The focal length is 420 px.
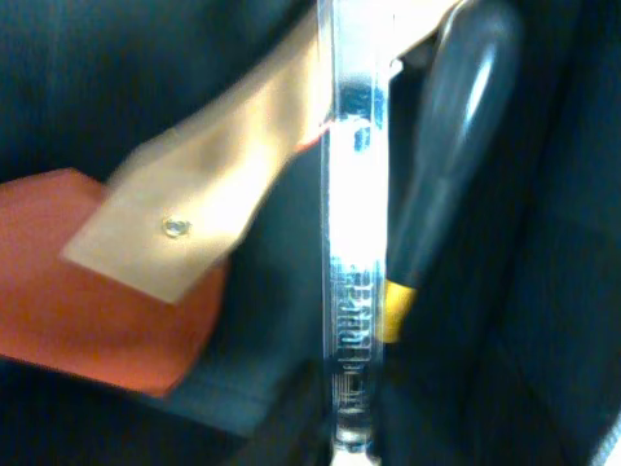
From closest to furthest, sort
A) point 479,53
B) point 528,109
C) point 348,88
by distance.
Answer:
1. point 348,88
2. point 479,53
3. point 528,109

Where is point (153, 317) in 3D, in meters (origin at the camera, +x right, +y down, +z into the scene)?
(-0.045, 0.025, 0.127)

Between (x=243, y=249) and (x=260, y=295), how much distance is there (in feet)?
0.060

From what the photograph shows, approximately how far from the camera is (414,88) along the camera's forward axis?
0.368 ft

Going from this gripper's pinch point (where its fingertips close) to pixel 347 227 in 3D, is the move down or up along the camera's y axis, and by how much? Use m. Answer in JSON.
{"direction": "up", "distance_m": 0.035}

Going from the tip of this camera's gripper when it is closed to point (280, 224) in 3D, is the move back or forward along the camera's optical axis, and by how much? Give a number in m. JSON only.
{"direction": "forward", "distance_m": 0.056}

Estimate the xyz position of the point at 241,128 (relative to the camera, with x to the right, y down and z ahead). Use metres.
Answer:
(-0.017, -0.025, 0.105)

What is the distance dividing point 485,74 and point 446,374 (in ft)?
0.327

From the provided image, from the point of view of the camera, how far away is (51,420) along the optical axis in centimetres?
16.4

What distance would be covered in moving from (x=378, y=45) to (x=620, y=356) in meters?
0.065

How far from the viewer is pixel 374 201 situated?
0.073 metres

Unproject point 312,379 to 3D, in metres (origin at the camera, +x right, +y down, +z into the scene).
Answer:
(0.001, 0.028, 0.081)

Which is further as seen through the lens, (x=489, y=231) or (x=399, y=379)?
(x=489, y=231)

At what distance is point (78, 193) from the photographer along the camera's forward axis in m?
0.109

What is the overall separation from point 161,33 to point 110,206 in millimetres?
76

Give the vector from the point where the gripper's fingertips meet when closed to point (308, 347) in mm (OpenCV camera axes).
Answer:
(-9, 8, 60)

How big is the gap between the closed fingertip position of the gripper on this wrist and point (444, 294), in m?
0.059

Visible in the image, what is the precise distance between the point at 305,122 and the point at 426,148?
0.103 ft

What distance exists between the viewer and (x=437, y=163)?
106mm

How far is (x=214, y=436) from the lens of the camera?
6.66 inches

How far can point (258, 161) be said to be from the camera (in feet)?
0.354

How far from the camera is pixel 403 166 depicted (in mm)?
122

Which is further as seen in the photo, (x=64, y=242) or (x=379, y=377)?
(x=64, y=242)

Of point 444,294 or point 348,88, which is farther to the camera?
point 444,294

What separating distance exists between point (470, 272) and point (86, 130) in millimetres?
149

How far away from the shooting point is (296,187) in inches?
5.77

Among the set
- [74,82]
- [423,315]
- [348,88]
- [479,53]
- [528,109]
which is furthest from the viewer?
[74,82]
